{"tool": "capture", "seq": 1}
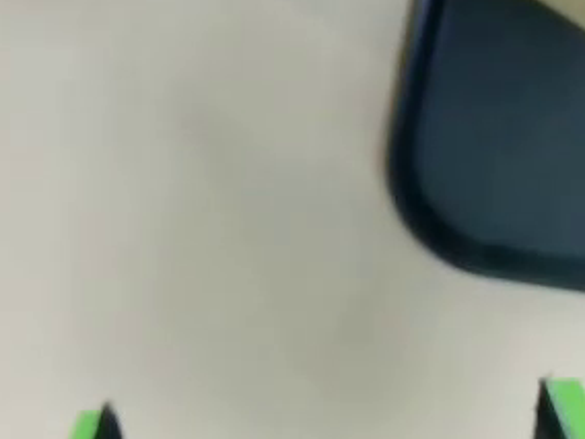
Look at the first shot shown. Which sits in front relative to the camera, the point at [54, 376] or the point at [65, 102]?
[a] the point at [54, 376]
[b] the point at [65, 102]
b
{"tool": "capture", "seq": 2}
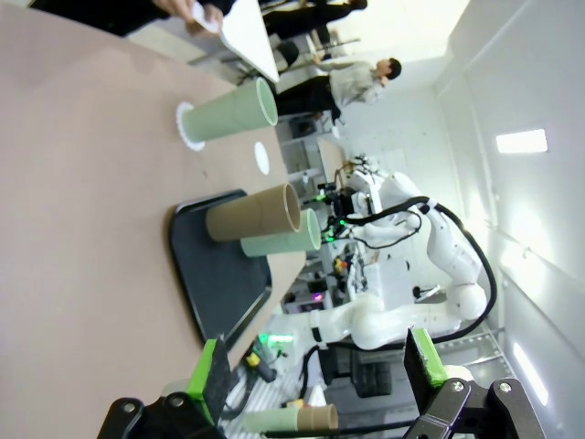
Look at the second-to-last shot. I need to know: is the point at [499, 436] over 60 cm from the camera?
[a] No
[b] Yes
a
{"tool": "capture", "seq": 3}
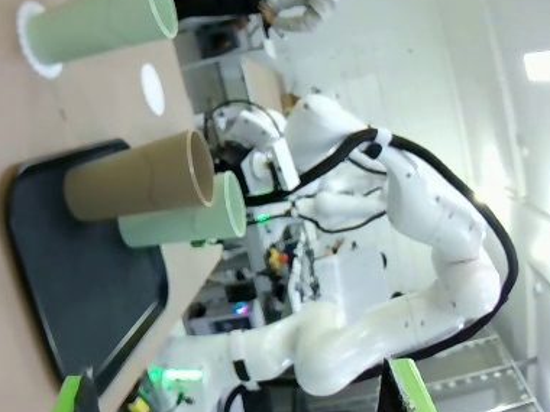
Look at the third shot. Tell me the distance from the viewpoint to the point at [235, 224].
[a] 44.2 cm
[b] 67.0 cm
b
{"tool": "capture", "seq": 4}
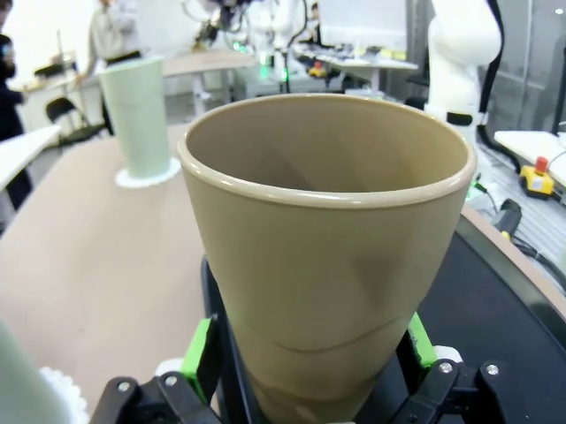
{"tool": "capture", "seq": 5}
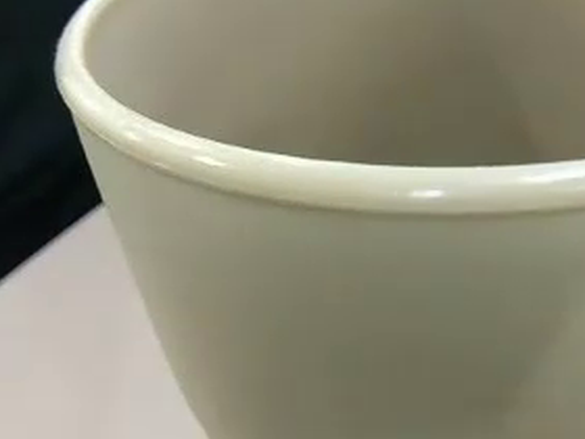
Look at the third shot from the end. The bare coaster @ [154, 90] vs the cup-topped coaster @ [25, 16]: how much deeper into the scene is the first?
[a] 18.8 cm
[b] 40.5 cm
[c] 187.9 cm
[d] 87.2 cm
b
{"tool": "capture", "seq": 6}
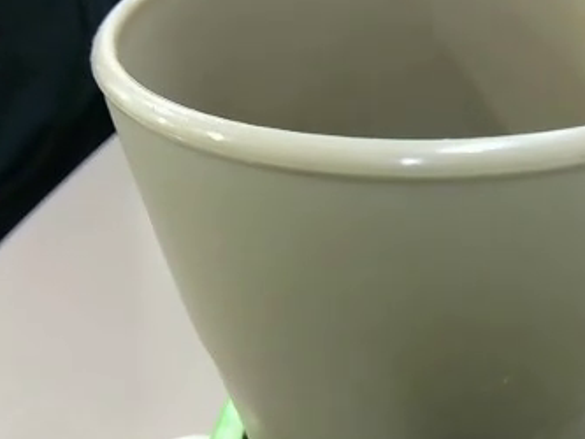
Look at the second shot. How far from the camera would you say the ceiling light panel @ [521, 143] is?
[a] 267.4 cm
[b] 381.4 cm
a
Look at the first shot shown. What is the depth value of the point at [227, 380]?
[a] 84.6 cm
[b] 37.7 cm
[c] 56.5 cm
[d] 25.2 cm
b
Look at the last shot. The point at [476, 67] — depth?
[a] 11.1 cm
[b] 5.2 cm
a
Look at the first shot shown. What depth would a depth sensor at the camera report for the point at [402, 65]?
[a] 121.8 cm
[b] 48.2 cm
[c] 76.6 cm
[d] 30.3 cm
d
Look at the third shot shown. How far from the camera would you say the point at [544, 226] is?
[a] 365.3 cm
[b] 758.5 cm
a
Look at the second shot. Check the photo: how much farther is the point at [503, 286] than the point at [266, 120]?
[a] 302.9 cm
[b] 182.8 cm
a
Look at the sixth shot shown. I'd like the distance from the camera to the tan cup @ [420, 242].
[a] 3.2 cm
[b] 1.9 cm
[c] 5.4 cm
c
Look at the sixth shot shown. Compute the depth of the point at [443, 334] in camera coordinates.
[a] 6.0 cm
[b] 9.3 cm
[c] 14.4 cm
a
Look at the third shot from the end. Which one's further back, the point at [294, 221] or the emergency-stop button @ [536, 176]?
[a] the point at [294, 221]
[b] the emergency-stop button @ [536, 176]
b
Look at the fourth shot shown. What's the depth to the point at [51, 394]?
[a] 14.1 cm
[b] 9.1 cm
a
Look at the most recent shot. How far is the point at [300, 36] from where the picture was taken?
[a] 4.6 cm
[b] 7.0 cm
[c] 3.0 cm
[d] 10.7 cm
d
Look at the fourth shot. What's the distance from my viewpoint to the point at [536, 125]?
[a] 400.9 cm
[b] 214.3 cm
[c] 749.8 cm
b
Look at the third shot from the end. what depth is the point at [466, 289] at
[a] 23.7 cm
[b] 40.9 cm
a
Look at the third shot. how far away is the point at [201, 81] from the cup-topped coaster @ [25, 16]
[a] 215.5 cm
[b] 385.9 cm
b
